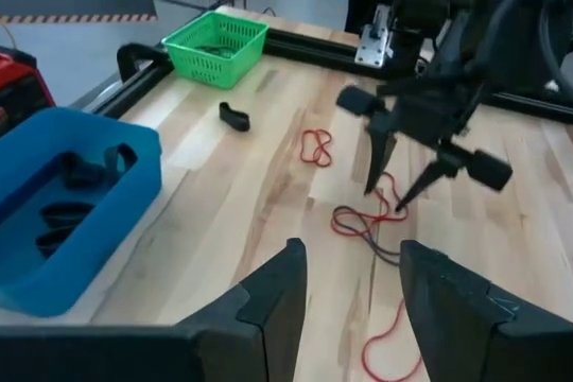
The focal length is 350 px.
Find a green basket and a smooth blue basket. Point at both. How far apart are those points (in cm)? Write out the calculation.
Green basket: pixel (222, 33), depth ≈ 60.9 cm
Smooth blue basket: pixel (34, 285), depth ≈ 23.4 cm
Difference across the image ≈ 35.0 cm
Depth difference = 60.9 − 23.4 = 37.5 cm
Straight-line distance = √(difference across the image² + depth difference²) = √(35.0² + 37.5²) = 51.3 cm
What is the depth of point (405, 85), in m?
0.29
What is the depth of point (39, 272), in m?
0.23
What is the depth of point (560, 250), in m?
0.40
